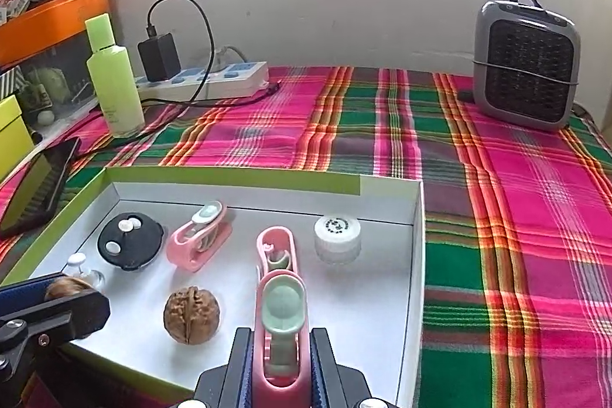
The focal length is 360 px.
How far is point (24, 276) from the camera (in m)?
0.20
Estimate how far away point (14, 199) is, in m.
0.32
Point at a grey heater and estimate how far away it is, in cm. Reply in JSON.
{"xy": [525, 45], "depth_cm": 24.8}
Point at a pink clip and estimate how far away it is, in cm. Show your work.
Position in the image: (192, 243)
Endpoints: (174, 263), (227, 210)
Apparent span = √((227 - 174)² + (263 - 210)²) = 75 px
Actual span ≈ 4.7 cm
Distance from the camera = focal length × actual span / apparent span = 360 × 4.7 / 75 = 22.6 cm
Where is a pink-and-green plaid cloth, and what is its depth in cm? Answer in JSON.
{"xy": [567, 333], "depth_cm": 14.6}
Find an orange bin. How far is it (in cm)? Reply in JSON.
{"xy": [60, 19], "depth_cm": 41.7}
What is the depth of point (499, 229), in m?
0.21
